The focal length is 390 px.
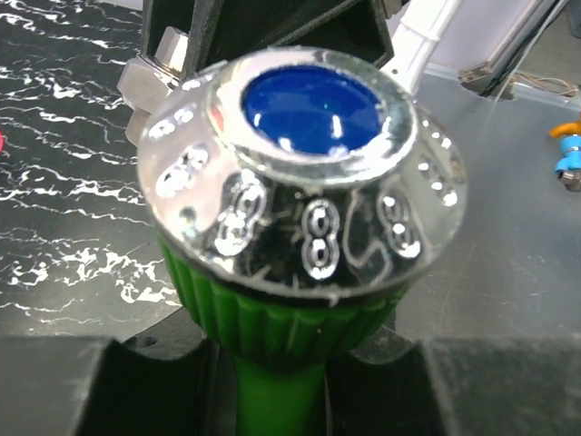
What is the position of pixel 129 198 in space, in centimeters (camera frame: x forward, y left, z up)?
(53.3, 22.2, 2.7)

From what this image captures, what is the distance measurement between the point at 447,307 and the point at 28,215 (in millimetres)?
569

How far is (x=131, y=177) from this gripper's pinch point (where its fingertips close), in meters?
0.463

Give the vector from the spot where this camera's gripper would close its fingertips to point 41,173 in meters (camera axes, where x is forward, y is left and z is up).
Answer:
(0.379, 0.338, 0.080)

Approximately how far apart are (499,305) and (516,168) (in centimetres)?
26.9

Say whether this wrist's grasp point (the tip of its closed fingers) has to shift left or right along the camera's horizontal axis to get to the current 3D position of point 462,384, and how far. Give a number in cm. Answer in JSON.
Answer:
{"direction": "right", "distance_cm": 2.0}

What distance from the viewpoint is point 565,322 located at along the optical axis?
1.838 ft

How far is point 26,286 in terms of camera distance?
0.453 metres

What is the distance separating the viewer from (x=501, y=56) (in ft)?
2.388

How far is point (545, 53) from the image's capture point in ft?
7.539

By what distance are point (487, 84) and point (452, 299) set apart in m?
0.457

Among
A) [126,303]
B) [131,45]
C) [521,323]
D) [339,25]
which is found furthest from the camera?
[131,45]

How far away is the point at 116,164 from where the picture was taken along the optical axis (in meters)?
0.555

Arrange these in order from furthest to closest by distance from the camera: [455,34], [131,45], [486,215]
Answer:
[455,34]
[131,45]
[486,215]

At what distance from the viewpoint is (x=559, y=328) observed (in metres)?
0.553

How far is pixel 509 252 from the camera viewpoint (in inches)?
23.69

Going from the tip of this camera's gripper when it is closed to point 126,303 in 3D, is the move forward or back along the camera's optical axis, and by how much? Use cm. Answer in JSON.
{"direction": "forward", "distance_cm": 31.5}

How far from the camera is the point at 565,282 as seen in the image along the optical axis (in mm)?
593

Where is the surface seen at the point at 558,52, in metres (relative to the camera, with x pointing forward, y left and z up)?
(2.332, -1.580, 0.976)

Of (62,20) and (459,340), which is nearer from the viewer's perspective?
(459,340)

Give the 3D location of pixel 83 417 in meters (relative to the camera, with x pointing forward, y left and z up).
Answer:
(0.033, 0.018, -0.017)

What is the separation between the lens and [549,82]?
0.826 m

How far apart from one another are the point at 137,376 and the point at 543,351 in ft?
0.136

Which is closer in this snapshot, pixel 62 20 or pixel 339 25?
pixel 339 25

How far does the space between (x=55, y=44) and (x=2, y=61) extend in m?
0.087

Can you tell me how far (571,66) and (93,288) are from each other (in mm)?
2755

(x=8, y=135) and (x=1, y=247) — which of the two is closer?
(x=1, y=247)
